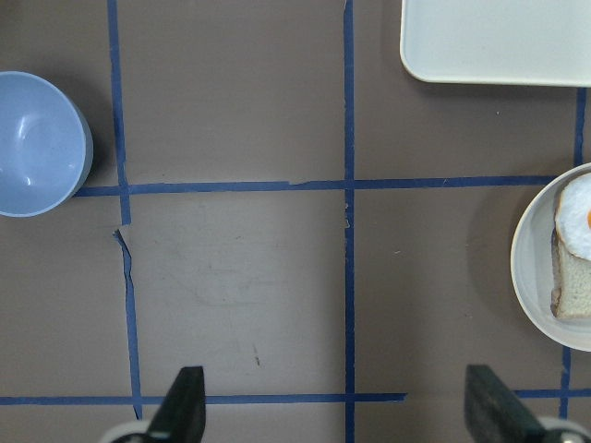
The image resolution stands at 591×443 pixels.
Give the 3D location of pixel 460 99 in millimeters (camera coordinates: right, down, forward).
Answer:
(167, -128, 441)

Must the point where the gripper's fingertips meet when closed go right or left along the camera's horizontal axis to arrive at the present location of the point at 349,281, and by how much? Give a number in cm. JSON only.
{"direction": "right", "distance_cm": 4.3}

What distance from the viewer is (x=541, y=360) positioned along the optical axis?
1.553 feet

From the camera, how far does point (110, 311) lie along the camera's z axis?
0.47 m

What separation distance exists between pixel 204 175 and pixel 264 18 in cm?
17.1

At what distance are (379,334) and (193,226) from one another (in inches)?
9.24

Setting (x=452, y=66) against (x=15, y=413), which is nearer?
(x=452, y=66)

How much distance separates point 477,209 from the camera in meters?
0.45

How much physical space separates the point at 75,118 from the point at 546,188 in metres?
0.46

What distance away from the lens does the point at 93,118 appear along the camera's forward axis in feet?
1.46

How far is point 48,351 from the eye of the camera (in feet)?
1.56

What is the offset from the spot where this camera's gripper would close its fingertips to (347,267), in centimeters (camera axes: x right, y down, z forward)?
(4.1, -1.0, 30.2)

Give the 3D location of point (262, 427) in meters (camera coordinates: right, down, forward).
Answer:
(-0.040, 0.231, 0.484)

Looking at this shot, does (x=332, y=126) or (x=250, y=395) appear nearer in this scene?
(x=332, y=126)

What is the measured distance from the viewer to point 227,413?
0.48 metres

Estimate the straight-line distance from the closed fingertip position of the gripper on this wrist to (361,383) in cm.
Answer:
34.4

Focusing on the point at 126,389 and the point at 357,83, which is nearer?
the point at 357,83

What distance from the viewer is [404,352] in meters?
0.47

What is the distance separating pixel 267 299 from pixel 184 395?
34.3 centimetres

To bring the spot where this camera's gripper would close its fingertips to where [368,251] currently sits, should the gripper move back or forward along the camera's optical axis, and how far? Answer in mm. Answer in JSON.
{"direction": "forward", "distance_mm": 300}

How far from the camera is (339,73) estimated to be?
1.440 ft

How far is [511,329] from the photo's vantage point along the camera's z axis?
1.540ft

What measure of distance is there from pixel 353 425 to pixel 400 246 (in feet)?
0.69

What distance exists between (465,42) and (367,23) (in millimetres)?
101

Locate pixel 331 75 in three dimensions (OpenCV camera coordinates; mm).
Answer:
(35, -152, 439)
